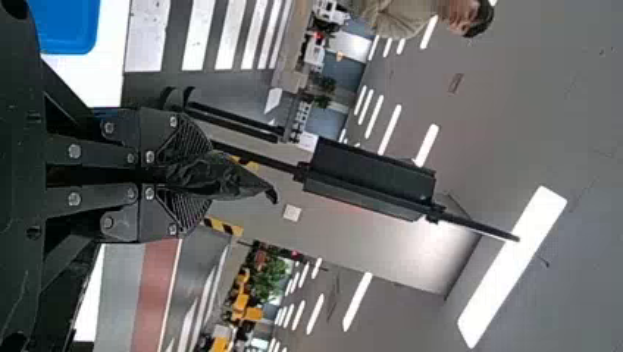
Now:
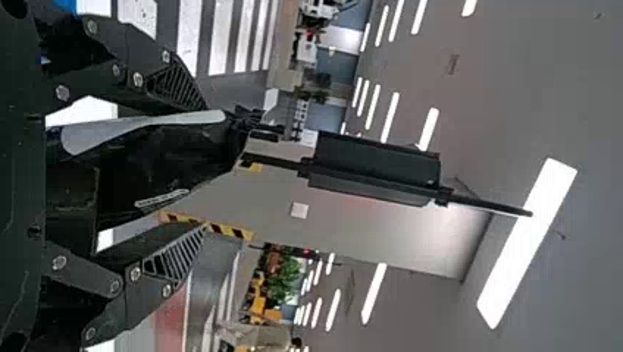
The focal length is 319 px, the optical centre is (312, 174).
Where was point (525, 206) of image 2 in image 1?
[513, 231]
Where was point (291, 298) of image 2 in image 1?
[274, 298]
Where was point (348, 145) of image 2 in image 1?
[347, 155]
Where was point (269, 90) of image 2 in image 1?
[273, 89]
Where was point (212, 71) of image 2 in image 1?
[218, 65]
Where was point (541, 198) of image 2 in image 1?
[530, 225]
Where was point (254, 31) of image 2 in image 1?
[265, 30]
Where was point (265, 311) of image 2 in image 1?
[247, 309]
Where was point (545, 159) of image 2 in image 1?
[538, 186]
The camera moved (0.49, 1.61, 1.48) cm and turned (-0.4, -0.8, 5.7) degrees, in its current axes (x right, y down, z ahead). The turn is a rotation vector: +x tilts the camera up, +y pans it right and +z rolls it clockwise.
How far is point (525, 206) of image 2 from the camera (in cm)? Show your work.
Match in image 1: (513, 231)
Lens distortion: small
With the camera's turn undone = (513, 231) rotated by (0.4, 0.8, -5.7) degrees = (524, 209)
Shift in y = 209 - 206 = 3 px, too small to triangulate
Depth ≈ 214.5 cm
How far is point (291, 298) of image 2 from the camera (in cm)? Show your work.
Match in image 1: (274, 298)
Lens distortion: small
With the camera's turn undone = (274, 298) rotated by (0.4, 0.8, -5.7) degrees = (291, 298)
Shift in x = 291 - 291 = 0 px, too small to triangulate
Depth ≈ 797.6 cm
